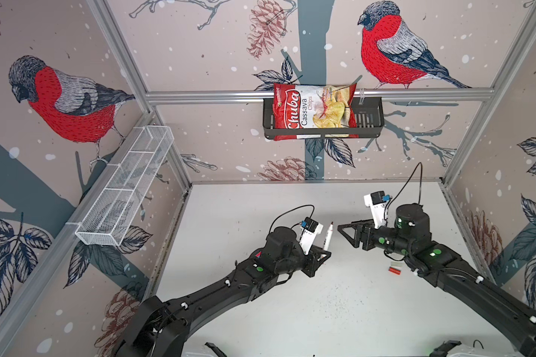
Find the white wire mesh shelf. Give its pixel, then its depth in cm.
(133, 171), 83.7 cm
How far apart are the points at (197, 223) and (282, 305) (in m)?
0.481
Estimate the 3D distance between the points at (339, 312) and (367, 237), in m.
0.327
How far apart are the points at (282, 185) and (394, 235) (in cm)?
70.6
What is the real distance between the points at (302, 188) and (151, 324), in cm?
88.6
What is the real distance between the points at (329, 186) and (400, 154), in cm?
33.5
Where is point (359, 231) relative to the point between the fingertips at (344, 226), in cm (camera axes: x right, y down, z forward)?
2.3, 0.6, -9.3
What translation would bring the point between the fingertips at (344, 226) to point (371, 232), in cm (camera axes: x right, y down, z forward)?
5.3, 1.0, -9.2
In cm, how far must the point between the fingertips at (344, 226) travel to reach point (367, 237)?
11.3
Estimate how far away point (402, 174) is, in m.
1.258
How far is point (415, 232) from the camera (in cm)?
58.5
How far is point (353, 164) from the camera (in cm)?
122.8
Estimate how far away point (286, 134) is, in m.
0.922
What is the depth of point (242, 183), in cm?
127.9
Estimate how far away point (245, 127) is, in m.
1.053
